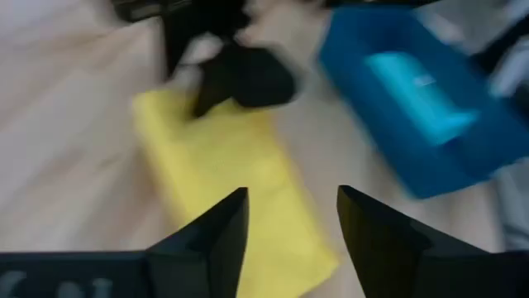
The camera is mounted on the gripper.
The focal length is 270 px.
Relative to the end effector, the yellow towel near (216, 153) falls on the left.
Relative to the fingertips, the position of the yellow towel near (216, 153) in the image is higher.
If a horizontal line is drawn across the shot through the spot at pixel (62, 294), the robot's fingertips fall above it.
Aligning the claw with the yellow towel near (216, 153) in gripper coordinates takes 0.055 metres to the left and 0.026 metres down.
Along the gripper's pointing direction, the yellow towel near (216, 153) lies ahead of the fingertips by 0.122 metres.
